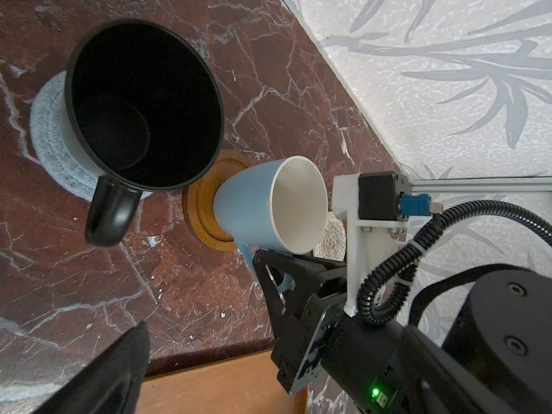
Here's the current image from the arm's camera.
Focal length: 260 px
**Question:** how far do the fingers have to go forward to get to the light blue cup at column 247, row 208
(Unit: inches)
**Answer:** 6

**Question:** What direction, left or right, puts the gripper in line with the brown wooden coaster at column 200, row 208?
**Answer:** left

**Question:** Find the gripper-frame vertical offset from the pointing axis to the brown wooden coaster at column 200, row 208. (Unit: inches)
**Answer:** 2 down

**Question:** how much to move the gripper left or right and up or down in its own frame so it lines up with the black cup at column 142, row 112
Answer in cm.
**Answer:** 11 to the left and 4 up

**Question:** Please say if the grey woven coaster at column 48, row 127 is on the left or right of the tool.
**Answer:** left

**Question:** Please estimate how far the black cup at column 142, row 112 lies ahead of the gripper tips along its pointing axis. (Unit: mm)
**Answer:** 177

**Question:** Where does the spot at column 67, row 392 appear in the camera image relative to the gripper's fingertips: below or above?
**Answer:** below

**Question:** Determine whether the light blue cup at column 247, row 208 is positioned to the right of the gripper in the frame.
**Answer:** no

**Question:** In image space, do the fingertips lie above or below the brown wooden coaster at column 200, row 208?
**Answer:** below

